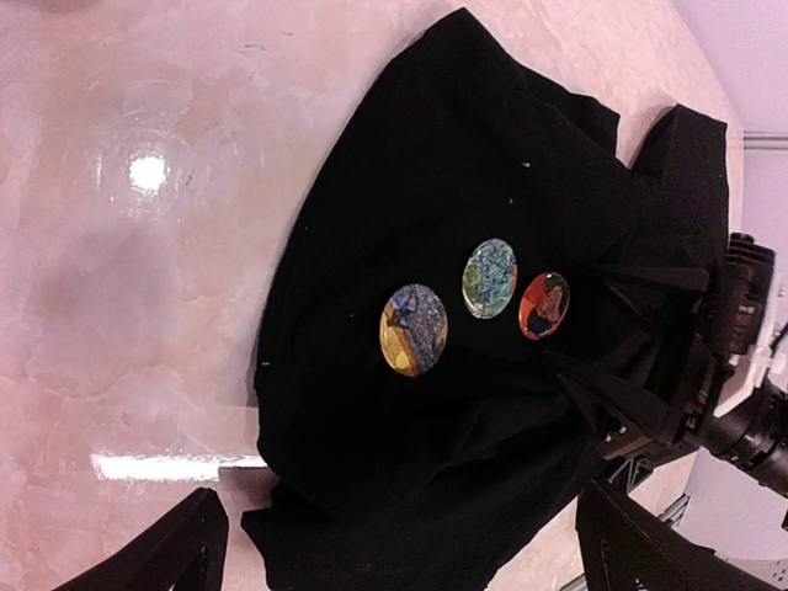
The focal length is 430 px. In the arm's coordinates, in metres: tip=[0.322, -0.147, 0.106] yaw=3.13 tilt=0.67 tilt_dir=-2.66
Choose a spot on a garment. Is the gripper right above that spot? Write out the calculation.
Garment: pixel (398, 493)
Going straight down, the gripper lands at: (267, 400)
Error right in the picture: about 0.040 m
Error up in the picture: about -0.040 m
Picture right, in the arm's axes = (cos(yaw), sin(yaw)) = (cos(3.13), sin(3.13)) = (-1.000, 0.012)
Picture up, in the arm's axes = (-sin(yaw), cos(yaw)) = (-0.012, -1.000)
Move = error right * picture right + error up * picture up = 0.040 * (-1.000, 0.012) + (-0.040) * (-0.012, -1.000) = (-0.040, 0.040) m
Goal = tip + move = (0.322, -0.147) + (-0.040, 0.040) = (0.282, -0.107) m
Length of the move = sqrt((-0.040)^2 + 0.040^2) = 0.057 m
Lined up (within 0.02 m)? 0.057 >= 0.02, so no
